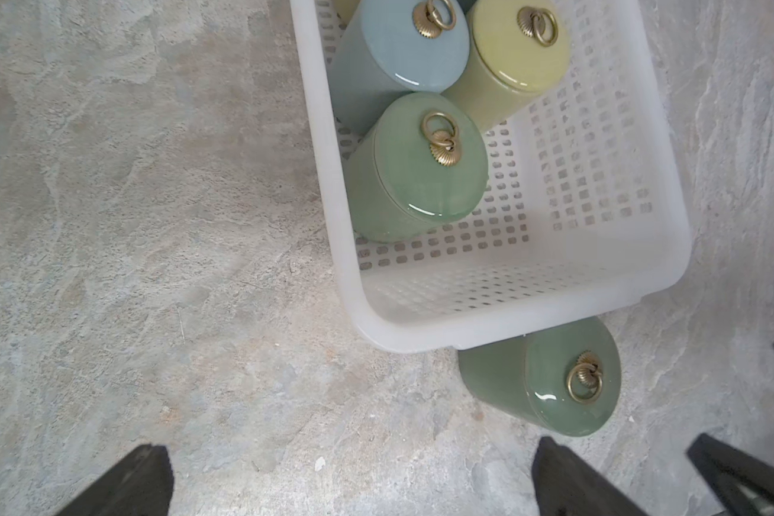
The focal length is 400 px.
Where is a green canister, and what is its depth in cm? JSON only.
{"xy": [549, 375], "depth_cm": 25.3}
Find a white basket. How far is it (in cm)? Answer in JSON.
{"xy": [573, 239], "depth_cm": 32.3}
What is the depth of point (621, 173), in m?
0.293
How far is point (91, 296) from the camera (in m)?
0.257
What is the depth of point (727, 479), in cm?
18.4
